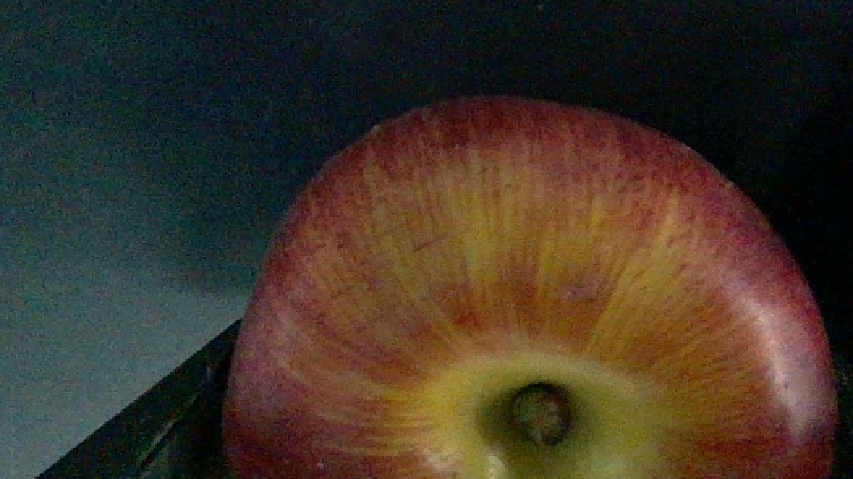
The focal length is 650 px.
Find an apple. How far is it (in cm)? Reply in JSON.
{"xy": [533, 353], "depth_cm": 6.7}
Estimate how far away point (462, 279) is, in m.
0.065
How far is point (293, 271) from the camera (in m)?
0.069
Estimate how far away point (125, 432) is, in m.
0.072
